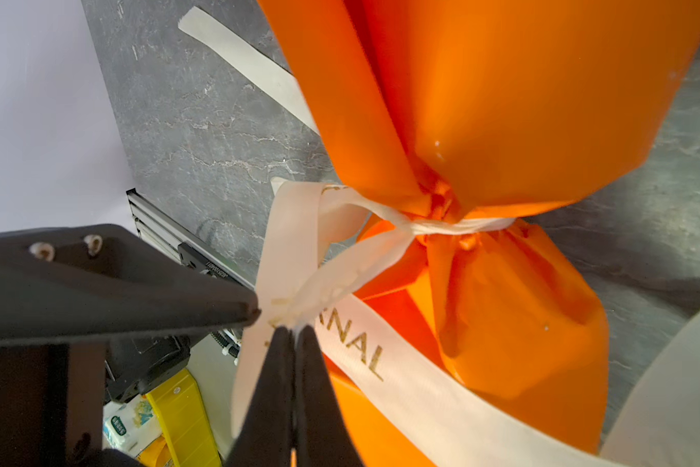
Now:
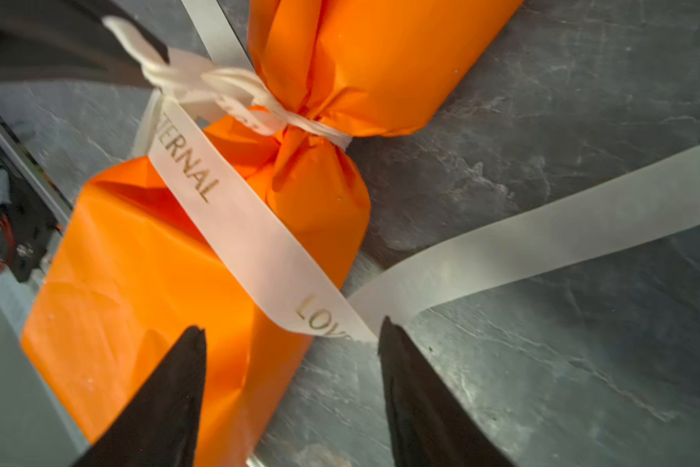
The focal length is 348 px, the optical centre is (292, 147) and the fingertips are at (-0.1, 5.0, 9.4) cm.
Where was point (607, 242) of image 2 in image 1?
out of view
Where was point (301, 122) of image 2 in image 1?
[440, 228]
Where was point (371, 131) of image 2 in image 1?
[542, 208]
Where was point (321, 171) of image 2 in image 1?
[499, 294]
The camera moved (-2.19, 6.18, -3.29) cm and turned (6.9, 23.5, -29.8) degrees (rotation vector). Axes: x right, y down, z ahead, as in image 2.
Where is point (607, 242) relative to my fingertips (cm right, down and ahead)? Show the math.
Same point in image 1: out of view, so can't triangulate
Depth ≈ 14.8 cm
Right of the camera ≈ 13.4 cm
Down from the camera ≈ 3.8 cm
Offset = (right, down, depth) - fingertips = (13.4, 3.8, 14.8) - (-0.1, 5.0, 9.4) = (13.5, -1.2, 5.4) cm
Between the fingers? no
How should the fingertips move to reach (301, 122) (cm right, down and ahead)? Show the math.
Same point in image 1: (440, 228)
Lens distortion: small
Without the rotation = (440, 228) rotated by (-6.9, -23.5, 29.8) degrees = (230, 293)
Disparity in y = 293 - 122 = 171 px
Pixels from centre = 293 - 147 = 146 px
Depth = (focal length · move down - pixels from centre · move ahead) / disparity = (348 · 6.18 - 146 · (-3.29)) / 171 = (2150.64 - (-480.34)) / 171 = 2630.98 / 171 = 15.4 cm
Right of the camera = (x - centre x) · depth / focal length = (301 - 292) · 15.4 / 348 = 0.4 cm
Down from the camera = (y - centre y) · depth / focal length = (122 - 147) · 15.4 / 348 = -1.1 cm
Offset = (right, down, depth) - fingertips = (0.4, -1.1, 15.4) - (-0.1, 5.0, 9.4) = (0.5, -6.1, 6.0) cm
Between the fingers? no
